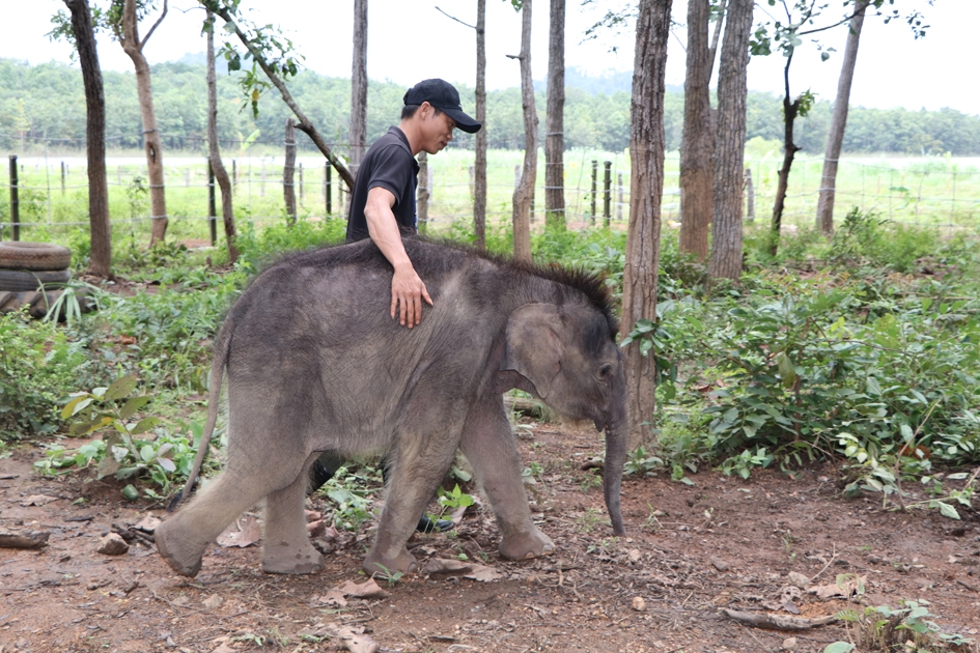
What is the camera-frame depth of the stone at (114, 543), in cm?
404.7
